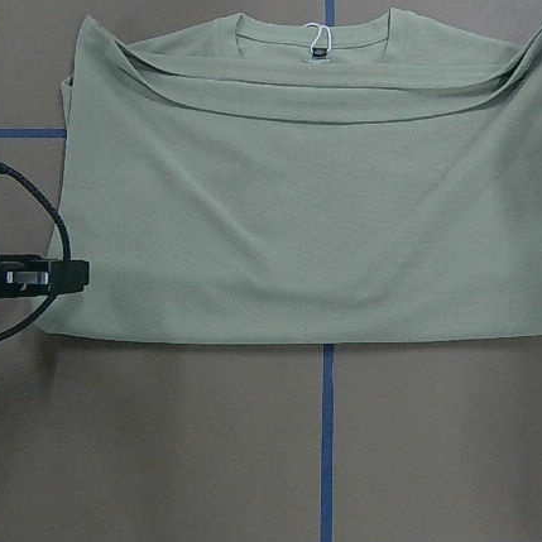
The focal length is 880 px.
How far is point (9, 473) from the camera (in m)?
0.777
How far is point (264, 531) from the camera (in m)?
0.763
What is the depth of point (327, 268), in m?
0.835
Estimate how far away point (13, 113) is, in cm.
90.0
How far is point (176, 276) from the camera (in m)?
0.831
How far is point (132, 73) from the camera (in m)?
0.910
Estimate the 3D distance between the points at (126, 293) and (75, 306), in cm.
4.7
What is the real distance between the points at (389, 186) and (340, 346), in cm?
16.3
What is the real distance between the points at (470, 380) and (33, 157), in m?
0.485
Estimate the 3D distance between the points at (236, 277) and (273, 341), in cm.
7.0
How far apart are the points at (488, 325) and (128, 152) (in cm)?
38.6
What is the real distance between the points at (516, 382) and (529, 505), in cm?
11.0
